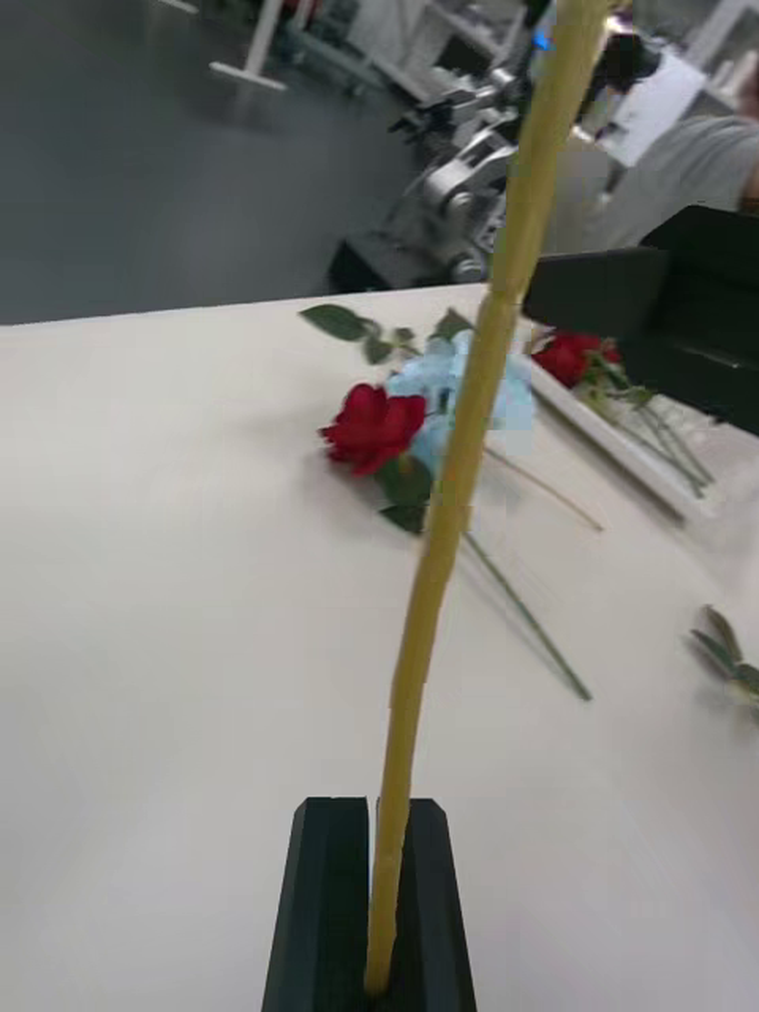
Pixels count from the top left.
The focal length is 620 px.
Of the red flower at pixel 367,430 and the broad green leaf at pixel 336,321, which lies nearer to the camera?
red flower
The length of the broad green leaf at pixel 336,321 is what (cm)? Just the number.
6.6
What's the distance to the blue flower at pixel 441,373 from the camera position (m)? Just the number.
0.568
